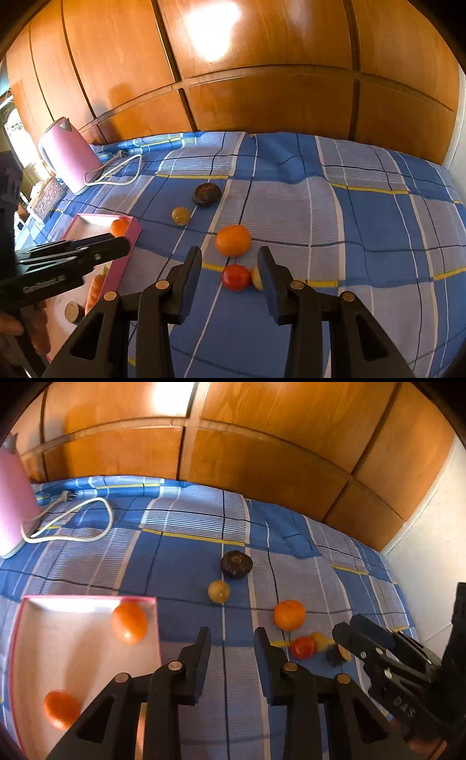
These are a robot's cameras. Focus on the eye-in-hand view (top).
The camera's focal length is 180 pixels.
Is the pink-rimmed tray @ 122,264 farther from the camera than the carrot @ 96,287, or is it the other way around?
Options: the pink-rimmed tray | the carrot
the pink-rimmed tray
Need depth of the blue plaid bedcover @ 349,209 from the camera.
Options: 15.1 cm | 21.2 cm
21.2 cm
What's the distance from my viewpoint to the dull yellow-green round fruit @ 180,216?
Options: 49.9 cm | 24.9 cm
24.9 cm
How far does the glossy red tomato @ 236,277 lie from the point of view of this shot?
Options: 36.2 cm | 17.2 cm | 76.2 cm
17.2 cm
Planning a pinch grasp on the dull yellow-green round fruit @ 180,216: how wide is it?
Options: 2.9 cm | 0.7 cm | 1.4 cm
2.9 cm
